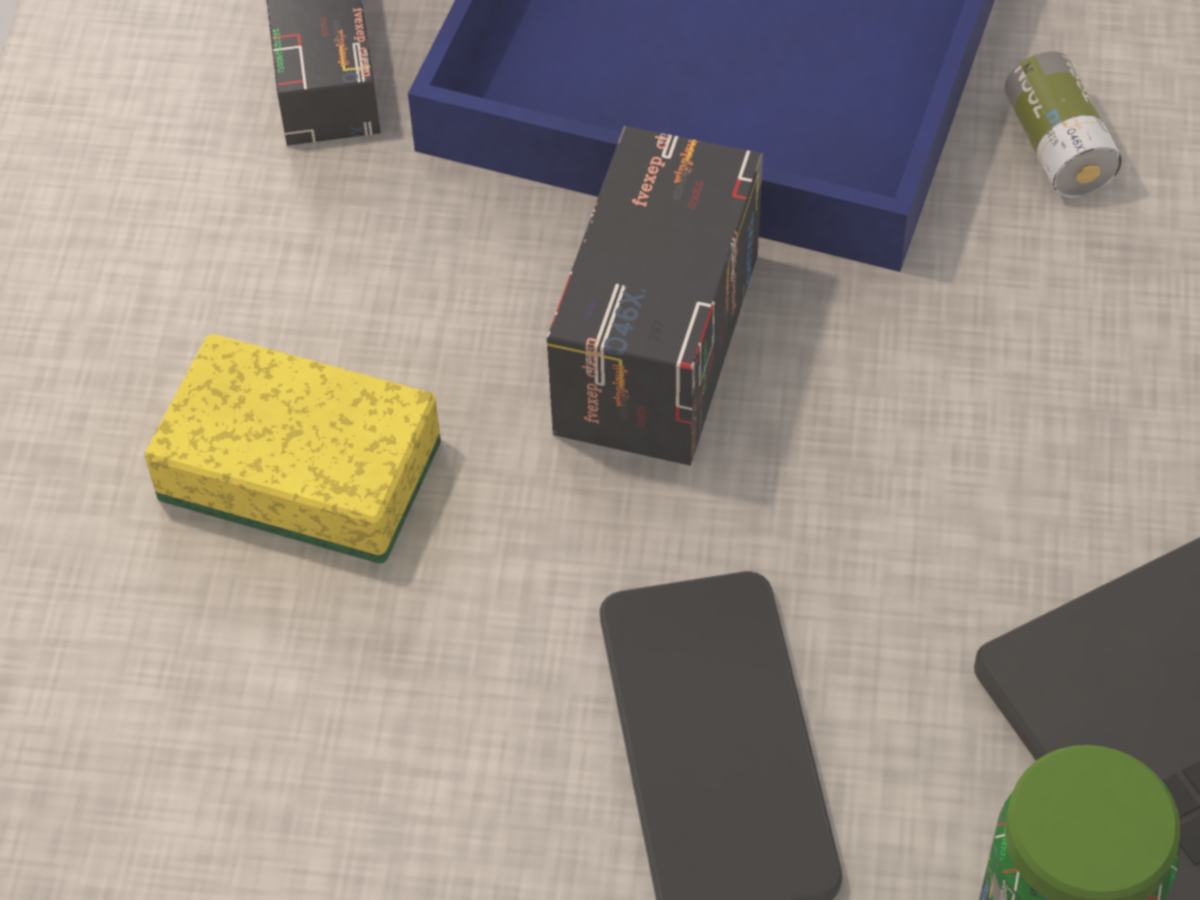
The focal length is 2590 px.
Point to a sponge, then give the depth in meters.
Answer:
(295, 447), 1.066 meters

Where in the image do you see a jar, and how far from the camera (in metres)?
(1085, 831), 0.876 metres

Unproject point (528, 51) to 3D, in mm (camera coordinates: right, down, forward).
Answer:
(-34, -189, 1231)

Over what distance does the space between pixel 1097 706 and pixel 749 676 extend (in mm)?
137

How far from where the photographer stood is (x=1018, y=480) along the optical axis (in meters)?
1.091

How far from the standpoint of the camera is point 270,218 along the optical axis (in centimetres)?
118.0

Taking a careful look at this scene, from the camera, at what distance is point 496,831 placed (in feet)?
3.292

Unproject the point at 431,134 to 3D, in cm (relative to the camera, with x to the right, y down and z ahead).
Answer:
(-7.7, -14.5, 118.6)

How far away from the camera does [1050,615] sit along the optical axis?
1.039 meters

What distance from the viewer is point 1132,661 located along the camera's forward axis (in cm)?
102.7

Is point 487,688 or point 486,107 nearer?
point 487,688

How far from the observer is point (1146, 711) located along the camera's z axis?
1.014 m

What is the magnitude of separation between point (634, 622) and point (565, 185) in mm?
237

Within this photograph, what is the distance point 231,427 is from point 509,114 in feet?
0.656

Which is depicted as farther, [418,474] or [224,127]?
[224,127]

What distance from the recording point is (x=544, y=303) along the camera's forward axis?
1.149 meters

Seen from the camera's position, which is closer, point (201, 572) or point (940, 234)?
point (201, 572)

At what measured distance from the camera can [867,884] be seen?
3.241ft

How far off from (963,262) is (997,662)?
0.212 meters
